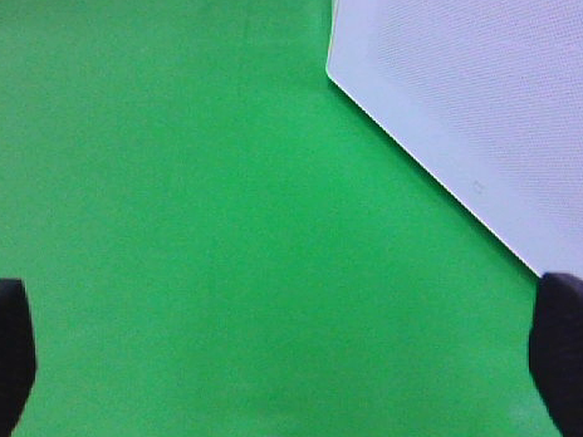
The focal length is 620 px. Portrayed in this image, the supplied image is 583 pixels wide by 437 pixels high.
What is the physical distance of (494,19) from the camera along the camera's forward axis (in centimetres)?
34.6

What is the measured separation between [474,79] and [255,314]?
205 millimetres

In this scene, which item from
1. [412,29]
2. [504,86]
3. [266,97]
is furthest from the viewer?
[266,97]

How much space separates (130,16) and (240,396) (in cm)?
39.3

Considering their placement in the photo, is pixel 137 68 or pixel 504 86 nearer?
pixel 504 86

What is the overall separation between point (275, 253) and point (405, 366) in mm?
114

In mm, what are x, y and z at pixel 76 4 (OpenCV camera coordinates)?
(-216, -214, 604)

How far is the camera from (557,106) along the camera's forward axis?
13.23 inches

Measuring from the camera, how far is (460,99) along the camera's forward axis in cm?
40.1

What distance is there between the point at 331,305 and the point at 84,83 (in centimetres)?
29.7

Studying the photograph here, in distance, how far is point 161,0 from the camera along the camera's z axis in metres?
0.614

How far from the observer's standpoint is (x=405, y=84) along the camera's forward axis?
1.460 ft

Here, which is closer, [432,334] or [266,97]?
[432,334]

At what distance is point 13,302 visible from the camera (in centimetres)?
11.2

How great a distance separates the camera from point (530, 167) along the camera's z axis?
1.227 ft

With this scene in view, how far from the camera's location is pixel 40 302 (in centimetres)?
41.1

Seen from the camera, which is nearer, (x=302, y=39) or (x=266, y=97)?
(x=266, y=97)

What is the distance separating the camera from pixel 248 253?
0.440 meters

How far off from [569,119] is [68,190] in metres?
0.345

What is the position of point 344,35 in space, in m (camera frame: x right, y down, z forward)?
(0.043, -0.146, 0.485)

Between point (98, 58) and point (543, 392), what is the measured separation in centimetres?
52.1

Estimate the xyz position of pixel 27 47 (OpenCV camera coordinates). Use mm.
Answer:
(-245, -158, 562)

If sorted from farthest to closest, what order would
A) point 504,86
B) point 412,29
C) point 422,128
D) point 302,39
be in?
point 302,39
point 422,128
point 412,29
point 504,86
